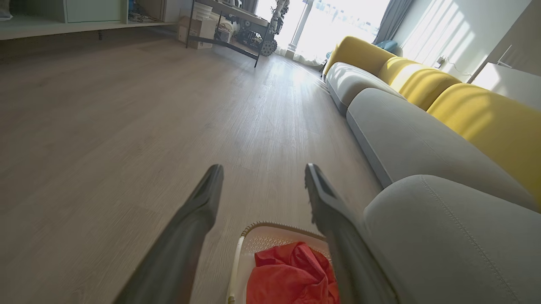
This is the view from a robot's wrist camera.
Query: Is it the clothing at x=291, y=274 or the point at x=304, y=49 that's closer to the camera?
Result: I'd say the clothing at x=291, y=274.
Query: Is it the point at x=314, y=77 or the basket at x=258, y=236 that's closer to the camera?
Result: I'd say the basket at x=258, y=236.
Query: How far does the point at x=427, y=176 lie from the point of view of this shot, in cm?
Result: 58.2 cm from the camera.
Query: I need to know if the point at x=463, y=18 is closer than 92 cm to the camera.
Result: No
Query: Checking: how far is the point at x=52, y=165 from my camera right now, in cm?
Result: Maybe 58.5 cm.
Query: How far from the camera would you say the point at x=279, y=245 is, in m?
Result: The camera is 0.510 m from the point at x=279, y=245.
